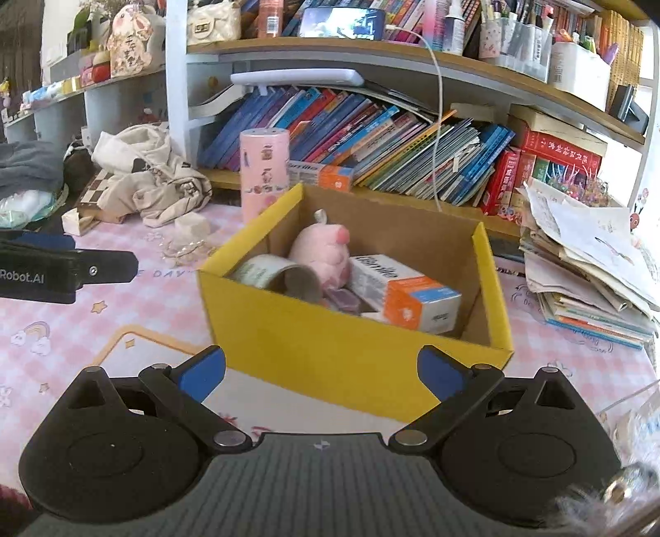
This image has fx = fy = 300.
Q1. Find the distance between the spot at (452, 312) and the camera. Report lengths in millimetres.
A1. 284

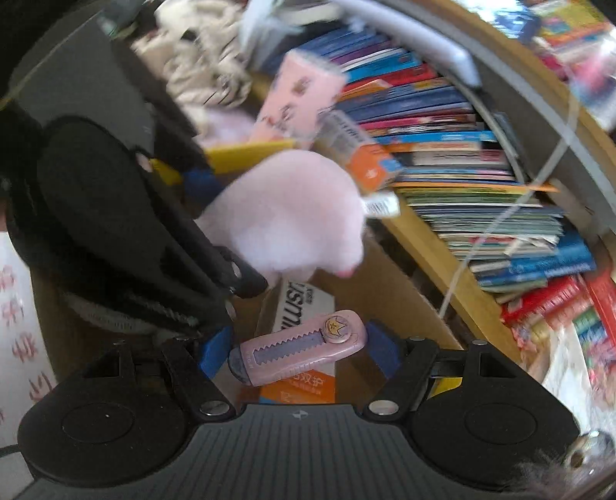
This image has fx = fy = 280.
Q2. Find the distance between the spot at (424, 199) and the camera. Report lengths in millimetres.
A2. 397

